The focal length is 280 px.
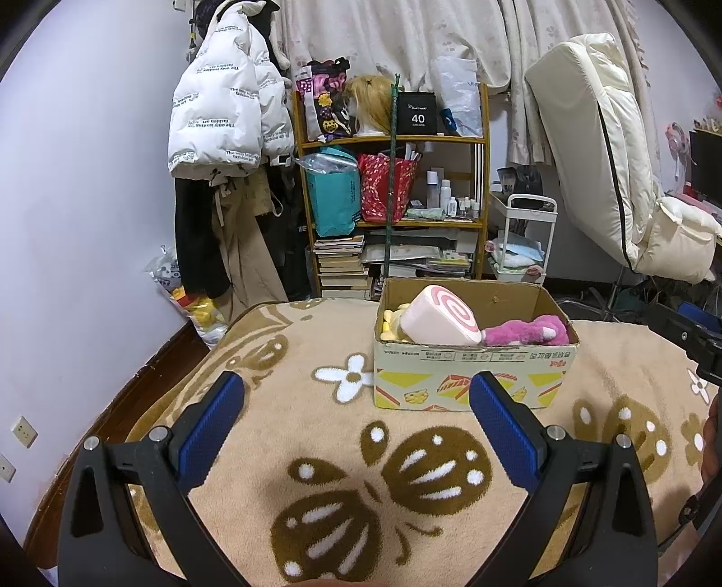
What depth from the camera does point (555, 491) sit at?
1.60 inches

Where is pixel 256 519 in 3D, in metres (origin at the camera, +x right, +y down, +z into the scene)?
(-0.101, 0.228, 0.199)

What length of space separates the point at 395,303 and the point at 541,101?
3.453 ft

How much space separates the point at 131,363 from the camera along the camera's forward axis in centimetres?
83.4

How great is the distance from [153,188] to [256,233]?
0.505 m

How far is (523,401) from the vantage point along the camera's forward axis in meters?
0.283

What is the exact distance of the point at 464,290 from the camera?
0.380 meters

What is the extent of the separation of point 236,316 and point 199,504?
3.164 ft

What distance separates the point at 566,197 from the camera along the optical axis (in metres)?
0.822

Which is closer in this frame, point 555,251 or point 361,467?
point 361,467

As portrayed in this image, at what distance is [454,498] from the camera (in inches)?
8.43

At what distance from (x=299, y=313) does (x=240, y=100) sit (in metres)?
0.632

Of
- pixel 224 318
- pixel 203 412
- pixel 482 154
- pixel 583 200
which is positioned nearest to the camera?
pixel 203 412

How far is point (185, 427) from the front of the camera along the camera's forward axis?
0.066 m

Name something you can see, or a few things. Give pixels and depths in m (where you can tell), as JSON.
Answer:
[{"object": "beige patterned blanket", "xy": [316, 452], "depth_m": 0.274}, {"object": "yellow plush", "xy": [393, 323]}, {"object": "magenta plush", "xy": [528, 332], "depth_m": 0.276}, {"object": "pink swirl-roll plush", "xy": [440, 323], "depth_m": 0.260}, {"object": "cardboard box", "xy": [469, 375]}, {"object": "cluttered wooden shelf", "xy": [393, 217], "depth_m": 0.994}]

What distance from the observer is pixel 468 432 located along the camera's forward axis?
281 millimetres

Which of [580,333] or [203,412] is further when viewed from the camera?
[580,333]

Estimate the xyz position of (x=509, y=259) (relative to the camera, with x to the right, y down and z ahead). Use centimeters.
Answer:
(52.7, -11.9, 85.8)
